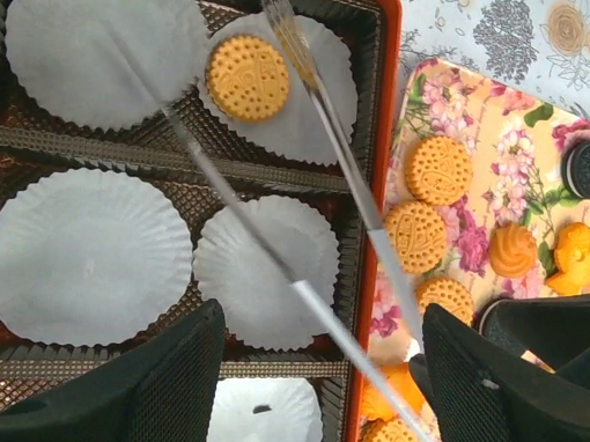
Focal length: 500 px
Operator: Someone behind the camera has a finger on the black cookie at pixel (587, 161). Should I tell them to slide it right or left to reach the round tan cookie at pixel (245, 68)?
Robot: left
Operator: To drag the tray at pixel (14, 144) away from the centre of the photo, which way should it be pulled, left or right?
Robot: left
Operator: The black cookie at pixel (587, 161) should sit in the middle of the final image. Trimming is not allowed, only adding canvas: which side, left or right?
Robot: right
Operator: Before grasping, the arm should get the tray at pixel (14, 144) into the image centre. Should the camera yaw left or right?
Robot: left
